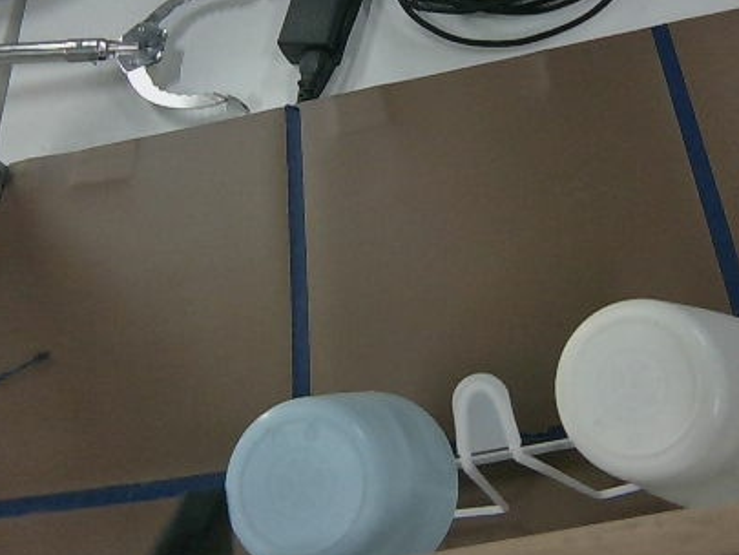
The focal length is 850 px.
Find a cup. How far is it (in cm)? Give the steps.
Pixel: (686, 400)
Endpoints: (664, 497), (705, 311)
Size in pixels = √((705 − 664)² + (497 − 311)²) = 190 px
True size ≈ 6.1 cm
Depth = focal length × true size ÷ size in pixels = 850 × 6.1 ÷ 190 = 27.3 cm
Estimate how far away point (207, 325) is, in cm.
50.0
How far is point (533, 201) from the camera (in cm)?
48.3
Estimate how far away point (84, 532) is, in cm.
46.1
